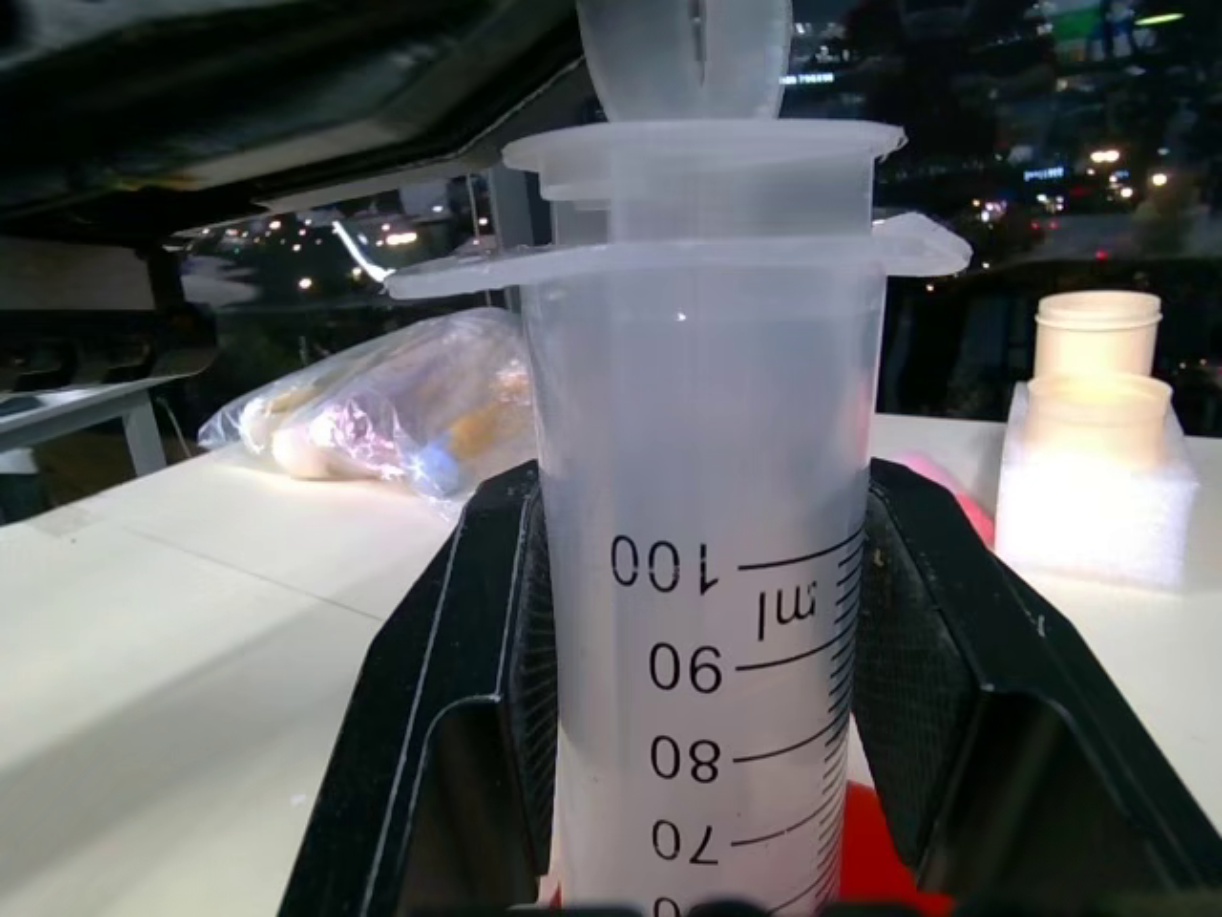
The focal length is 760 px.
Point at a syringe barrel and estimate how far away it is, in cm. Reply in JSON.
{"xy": [707, 392], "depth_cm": 6.5}
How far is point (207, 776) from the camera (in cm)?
29.2
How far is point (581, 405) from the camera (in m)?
0.070
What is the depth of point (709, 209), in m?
0.065
